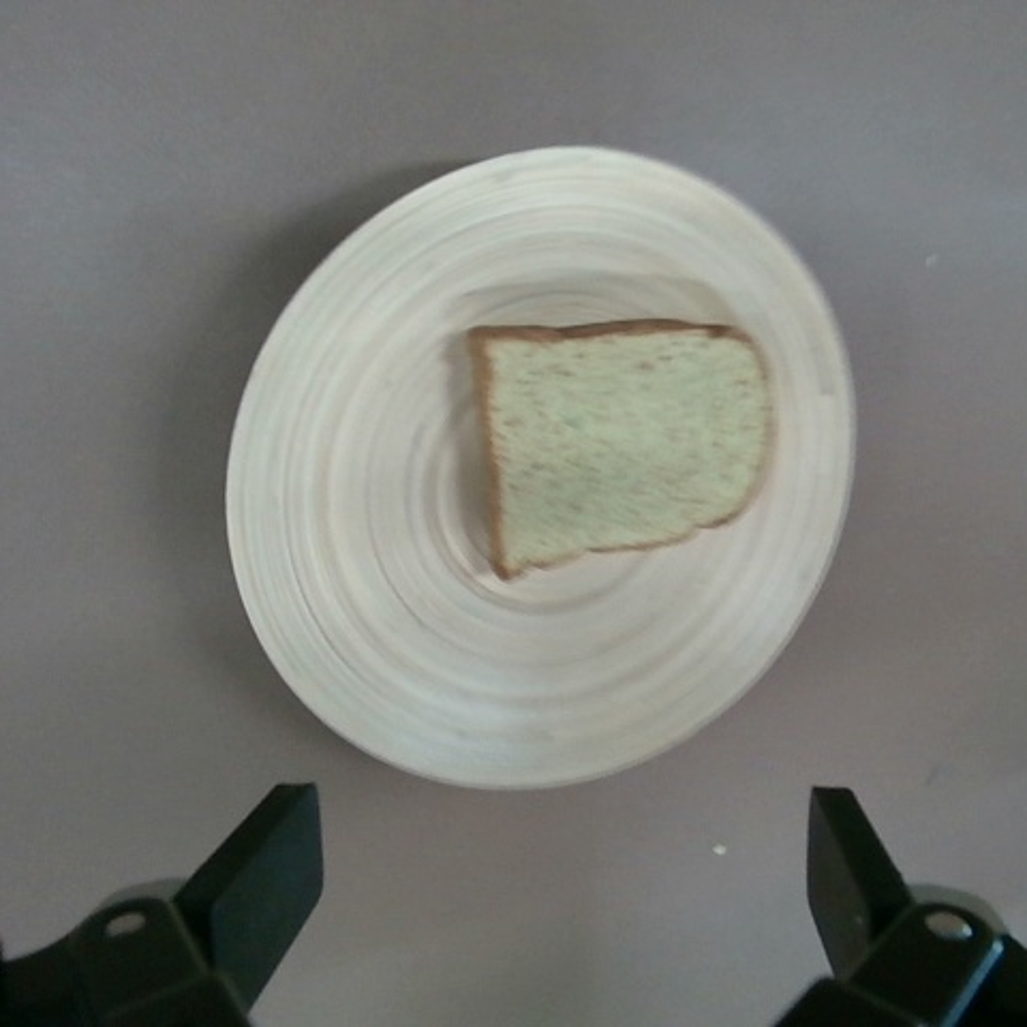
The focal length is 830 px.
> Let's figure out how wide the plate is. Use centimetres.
30.2
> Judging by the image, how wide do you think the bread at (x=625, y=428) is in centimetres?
14.2
